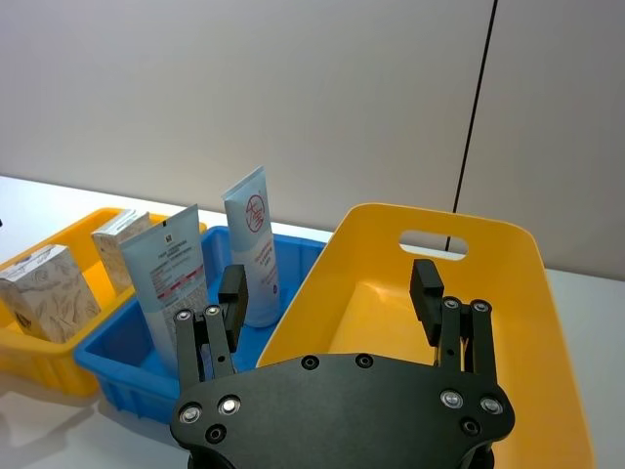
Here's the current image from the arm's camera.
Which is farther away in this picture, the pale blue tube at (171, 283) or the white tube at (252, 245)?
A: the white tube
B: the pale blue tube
A
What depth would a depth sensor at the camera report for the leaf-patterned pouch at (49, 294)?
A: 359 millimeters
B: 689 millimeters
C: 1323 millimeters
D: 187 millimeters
A
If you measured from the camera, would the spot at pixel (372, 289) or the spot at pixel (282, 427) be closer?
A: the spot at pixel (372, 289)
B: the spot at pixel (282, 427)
B
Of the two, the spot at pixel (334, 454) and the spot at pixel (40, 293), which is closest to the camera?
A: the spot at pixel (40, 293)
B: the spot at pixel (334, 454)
B
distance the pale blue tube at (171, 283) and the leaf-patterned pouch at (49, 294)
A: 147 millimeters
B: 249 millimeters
A
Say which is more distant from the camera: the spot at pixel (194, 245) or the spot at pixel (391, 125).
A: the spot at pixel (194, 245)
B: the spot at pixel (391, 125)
B
